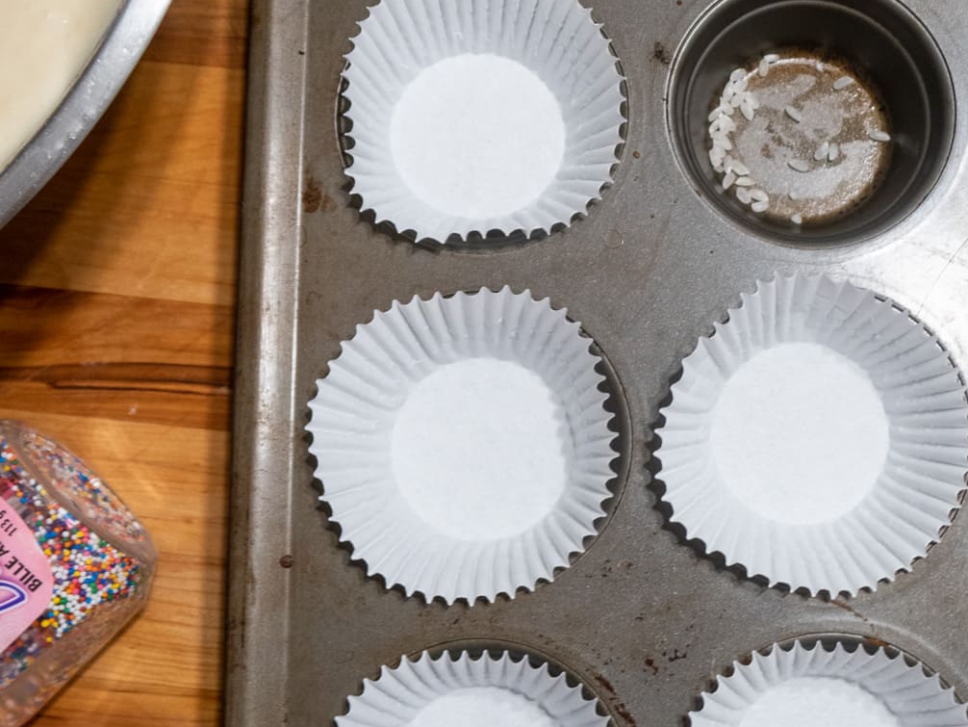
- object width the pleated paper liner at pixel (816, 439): 2.9 inches
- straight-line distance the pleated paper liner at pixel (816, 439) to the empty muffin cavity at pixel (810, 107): 3.3 inches
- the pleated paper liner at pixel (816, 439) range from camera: 15.3 inches
